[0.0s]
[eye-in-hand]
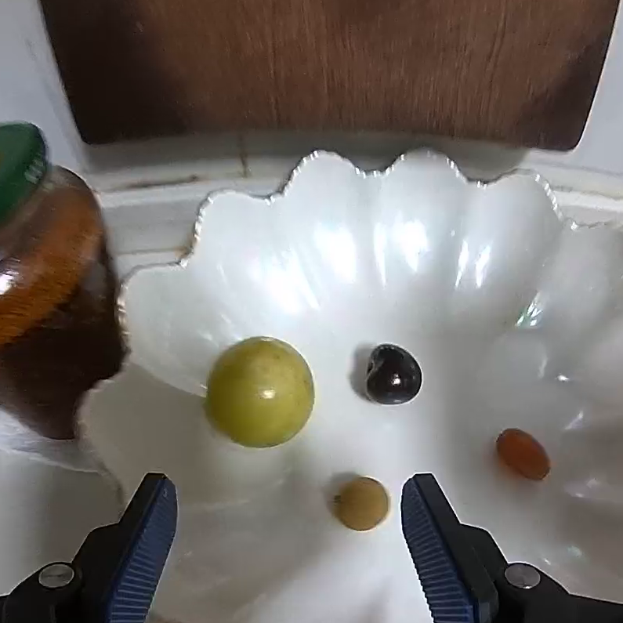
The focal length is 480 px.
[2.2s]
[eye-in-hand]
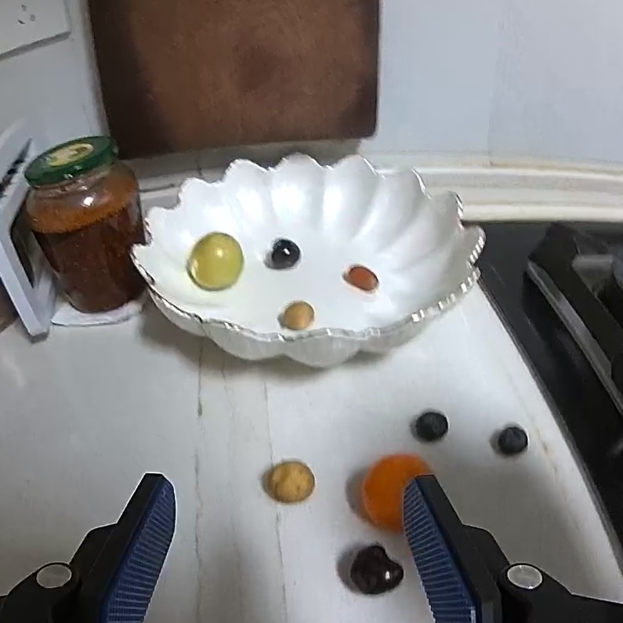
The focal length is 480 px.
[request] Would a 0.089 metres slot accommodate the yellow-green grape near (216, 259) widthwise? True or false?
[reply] True.
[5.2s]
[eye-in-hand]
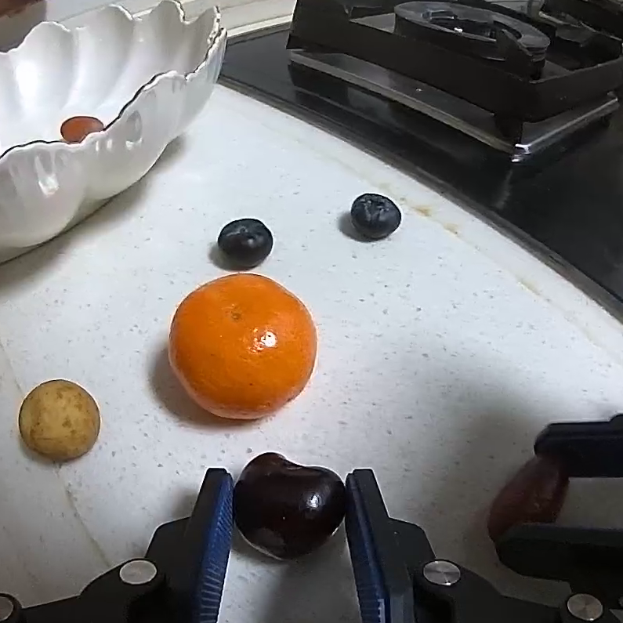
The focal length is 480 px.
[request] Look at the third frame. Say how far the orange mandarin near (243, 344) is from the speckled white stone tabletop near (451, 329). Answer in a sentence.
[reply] The Euclidean distance from the orange mandarin near (243, 344) to the speckled white stone tabletop near (451, 329) measures 0.084 metres.
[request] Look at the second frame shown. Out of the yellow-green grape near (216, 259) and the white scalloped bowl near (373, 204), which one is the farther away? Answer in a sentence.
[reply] Ranking the yellow-green grape near (216, 259) and the white scalloped bowl near (373, 204) by depth, the farther comes out as the white scalloped bowl.
